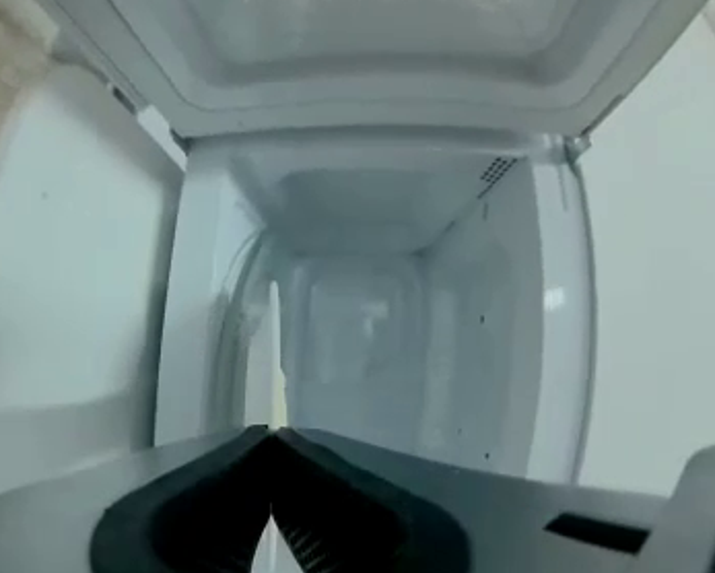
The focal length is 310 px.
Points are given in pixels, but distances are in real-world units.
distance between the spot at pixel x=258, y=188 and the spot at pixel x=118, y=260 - 4.3 inches
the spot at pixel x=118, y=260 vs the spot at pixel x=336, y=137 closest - the spot at pixel x=118, y=260
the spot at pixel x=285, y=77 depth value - 4.8 inches
